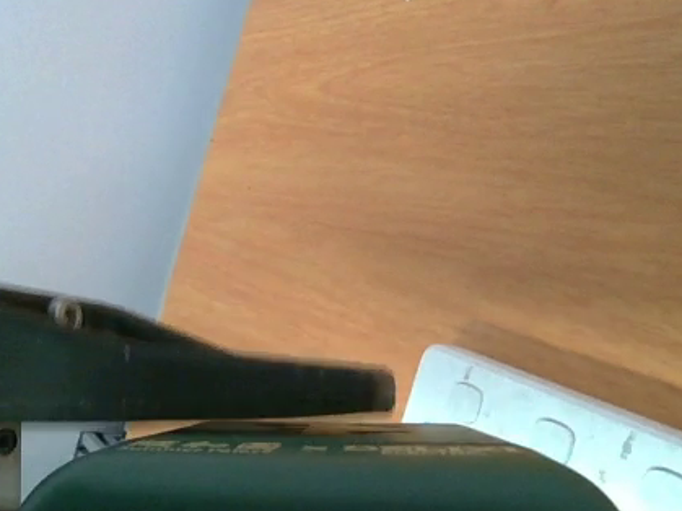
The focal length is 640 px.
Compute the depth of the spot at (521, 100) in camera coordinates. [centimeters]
31.8 centimeters
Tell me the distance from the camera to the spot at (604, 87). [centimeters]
28.6 centimeters
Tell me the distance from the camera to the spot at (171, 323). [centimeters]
52.8 centimeters
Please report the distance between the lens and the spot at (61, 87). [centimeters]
53.1 centimeters
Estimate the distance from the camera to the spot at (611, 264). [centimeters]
26.4 centimeters
